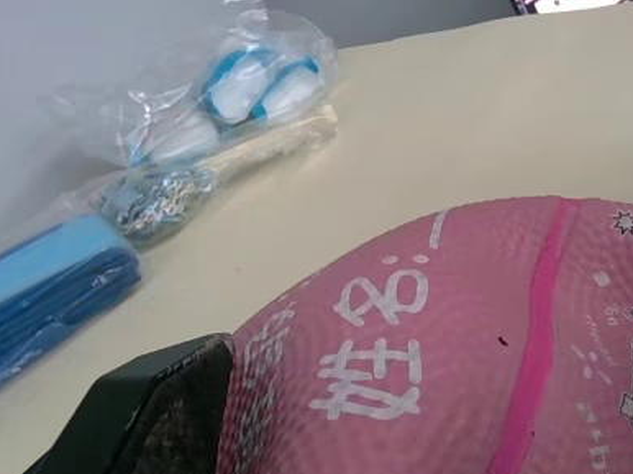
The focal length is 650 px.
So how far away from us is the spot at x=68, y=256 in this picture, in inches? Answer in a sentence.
The camera's distance to the spot at x=68, y=256 comes out to 18.6 inches.
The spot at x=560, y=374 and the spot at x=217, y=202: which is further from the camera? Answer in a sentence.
From the camera's viewpoint, the farther of the spot at x=560, y=374 and the spot at x=217, y=202 is the spot at x=217, y=202.
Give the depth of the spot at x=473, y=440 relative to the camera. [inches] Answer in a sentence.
From where the picture was taken, the spot at x=473, y=440 is about 3.0 inches away.
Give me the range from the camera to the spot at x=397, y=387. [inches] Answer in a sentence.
Measured from the camera, the spot at x=397, y=387 is 3.1 inches away.
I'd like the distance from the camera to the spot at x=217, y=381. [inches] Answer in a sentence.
By my estimate, the spot at x=217, y=381 is 3.8 inches from the camera.
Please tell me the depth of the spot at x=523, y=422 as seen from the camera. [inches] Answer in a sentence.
In camera coordinates, the spot at x=523, y=422 has a depth of 3.1 inches.
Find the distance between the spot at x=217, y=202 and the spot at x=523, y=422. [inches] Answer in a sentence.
distance from the spot at x=217, y=202 to the spot at x=523, y=422 is roughly 19.1 inches
